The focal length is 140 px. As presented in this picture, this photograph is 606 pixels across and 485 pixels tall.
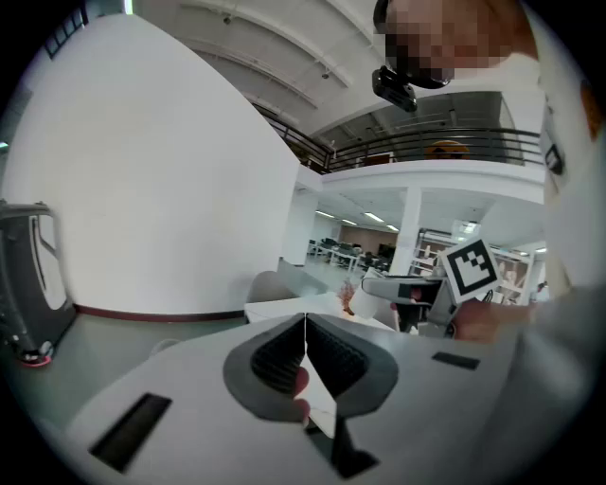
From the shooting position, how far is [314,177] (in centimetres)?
359.0

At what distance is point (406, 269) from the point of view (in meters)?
2.125

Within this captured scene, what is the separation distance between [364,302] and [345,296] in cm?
51.5

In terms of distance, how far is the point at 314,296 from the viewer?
1.031 m

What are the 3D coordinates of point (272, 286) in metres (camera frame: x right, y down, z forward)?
(-0.259, 0.360, 1.130)

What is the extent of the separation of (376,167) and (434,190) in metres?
1.133

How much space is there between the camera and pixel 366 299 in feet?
0.708

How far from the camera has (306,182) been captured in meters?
3.568

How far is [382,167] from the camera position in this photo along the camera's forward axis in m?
2.323

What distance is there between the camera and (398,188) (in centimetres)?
222.5

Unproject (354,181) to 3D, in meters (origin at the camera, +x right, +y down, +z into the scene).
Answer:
(1.074, -1.303, 2.813)

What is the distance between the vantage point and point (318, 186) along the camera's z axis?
3.589m

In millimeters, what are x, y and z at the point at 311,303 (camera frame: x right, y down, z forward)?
(53, 404, 906)

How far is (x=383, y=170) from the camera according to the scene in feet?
7.550
